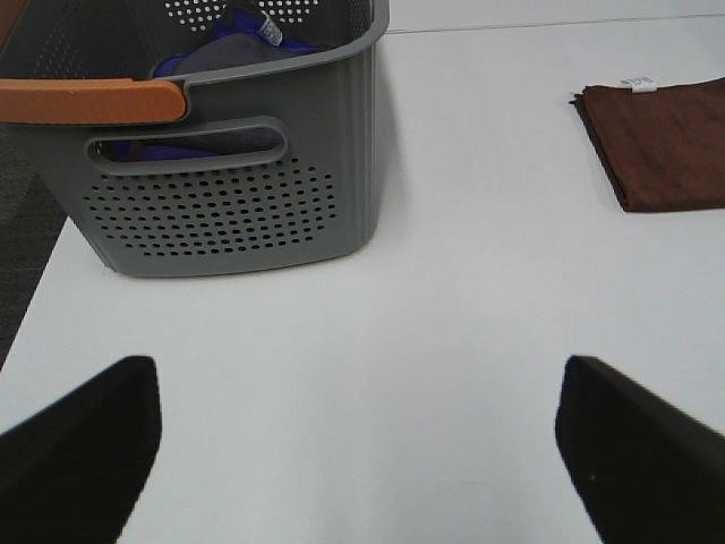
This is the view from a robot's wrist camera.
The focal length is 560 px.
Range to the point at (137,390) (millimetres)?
108 millimeters
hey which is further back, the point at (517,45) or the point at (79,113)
The point at (517,45)
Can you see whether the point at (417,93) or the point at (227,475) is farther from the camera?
The point at (417,93)
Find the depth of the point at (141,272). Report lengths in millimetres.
441 millimeters
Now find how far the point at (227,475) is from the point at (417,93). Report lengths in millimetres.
407 millimeters
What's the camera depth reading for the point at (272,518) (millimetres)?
330 millimeters
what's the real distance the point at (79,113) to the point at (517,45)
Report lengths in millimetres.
483 millimeters
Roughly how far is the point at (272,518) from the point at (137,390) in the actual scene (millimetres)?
259 millimeters
